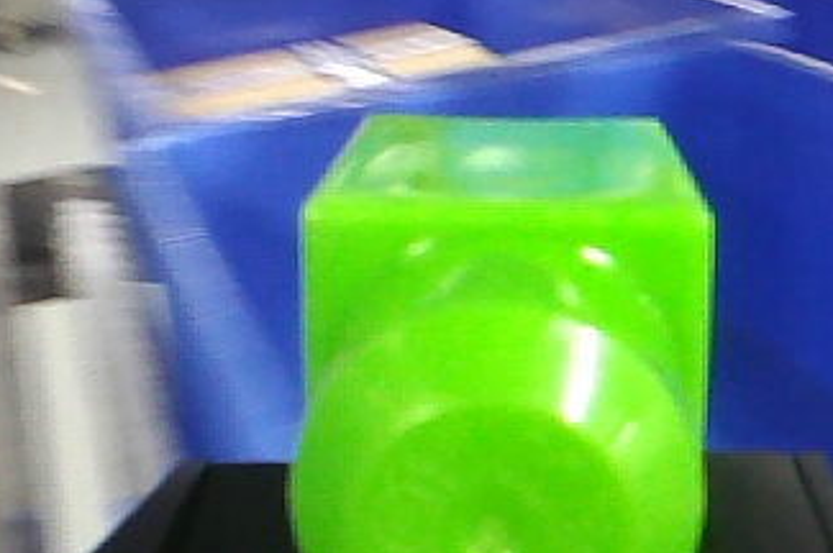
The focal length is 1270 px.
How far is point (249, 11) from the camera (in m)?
1.014
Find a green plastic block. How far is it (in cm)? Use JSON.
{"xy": [511, 277], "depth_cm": 9.5}
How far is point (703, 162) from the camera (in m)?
0.681
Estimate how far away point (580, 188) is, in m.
0.102
